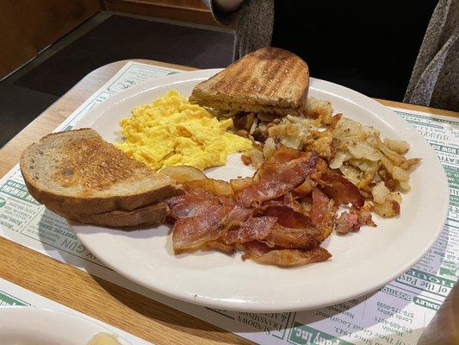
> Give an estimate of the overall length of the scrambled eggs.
Approx. 108 mm.
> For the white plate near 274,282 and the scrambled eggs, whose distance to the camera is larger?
The scrambled eggs.
